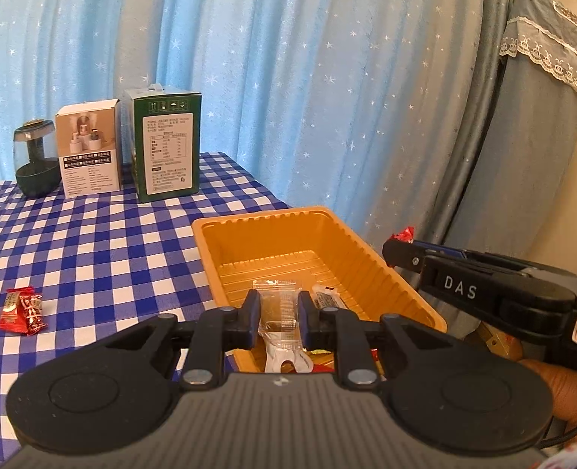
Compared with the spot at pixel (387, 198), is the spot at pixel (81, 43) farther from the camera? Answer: nope
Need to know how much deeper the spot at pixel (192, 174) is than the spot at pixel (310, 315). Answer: 406mm
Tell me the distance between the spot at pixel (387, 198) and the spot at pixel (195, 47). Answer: 936mm
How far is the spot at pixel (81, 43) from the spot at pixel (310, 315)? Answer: 910mm
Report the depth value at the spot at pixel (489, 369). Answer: 53mm
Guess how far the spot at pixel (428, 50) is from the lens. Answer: 802mm
